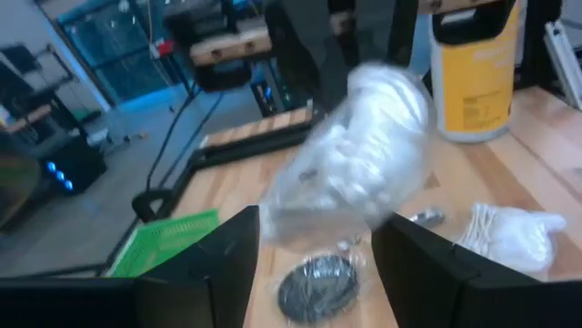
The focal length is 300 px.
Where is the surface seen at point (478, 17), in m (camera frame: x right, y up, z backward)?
(0.109, 0.087, -0.171)

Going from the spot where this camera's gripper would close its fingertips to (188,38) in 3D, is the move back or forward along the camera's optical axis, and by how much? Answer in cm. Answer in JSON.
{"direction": "forward", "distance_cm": 5.6}

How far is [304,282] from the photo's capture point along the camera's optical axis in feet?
1.159

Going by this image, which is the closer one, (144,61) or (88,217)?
(88,217)

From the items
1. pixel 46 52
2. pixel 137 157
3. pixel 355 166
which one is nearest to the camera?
pixel 355 166

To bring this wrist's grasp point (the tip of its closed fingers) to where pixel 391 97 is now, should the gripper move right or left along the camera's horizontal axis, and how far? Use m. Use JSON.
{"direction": "right", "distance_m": 0.020}

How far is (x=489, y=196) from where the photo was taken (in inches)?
14.81

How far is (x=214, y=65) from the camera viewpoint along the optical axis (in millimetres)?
176

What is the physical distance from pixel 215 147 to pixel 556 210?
652 mm

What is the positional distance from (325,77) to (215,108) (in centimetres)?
393.7

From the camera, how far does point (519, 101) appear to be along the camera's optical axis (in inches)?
20.23

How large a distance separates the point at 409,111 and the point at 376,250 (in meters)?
0.046

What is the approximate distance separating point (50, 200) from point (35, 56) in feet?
6.260

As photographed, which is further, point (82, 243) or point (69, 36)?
point (69, 36)

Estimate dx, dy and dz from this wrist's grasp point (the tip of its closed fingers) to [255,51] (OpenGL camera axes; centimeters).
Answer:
(-3.2, 8.5, -5.8)

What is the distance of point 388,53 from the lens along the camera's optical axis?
12.8 cm

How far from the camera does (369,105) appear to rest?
0.295ft

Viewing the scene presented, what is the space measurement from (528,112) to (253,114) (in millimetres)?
2876

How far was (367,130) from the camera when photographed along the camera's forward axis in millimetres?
86

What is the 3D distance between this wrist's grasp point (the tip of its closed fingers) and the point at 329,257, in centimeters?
28.5

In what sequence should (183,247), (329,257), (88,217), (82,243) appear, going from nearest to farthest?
(329,257)
(183,247)
(82,243)
(88,217)

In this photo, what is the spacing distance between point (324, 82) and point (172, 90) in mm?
5258

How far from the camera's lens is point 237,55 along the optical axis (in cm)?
16.8

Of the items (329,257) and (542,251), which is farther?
(329,257)

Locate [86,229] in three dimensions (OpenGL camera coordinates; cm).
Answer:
(-176.3, -53.1, -249.5)

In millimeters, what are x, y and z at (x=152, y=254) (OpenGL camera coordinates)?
(-238, -148, -496)

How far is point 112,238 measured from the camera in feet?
7.394
